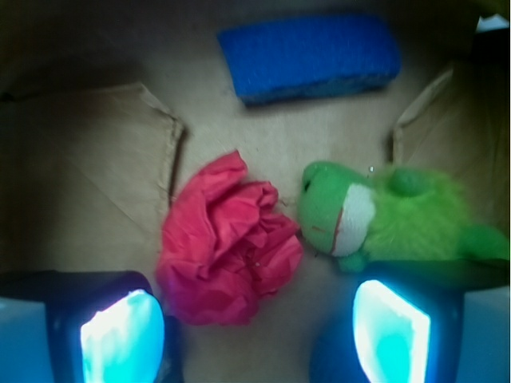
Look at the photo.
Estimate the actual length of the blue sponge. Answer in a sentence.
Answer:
The estimated length of the blue sponge is 6.8 cm.
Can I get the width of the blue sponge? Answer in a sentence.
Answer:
To grasp the blue sponge, the gripper must open about 3.2 cm.
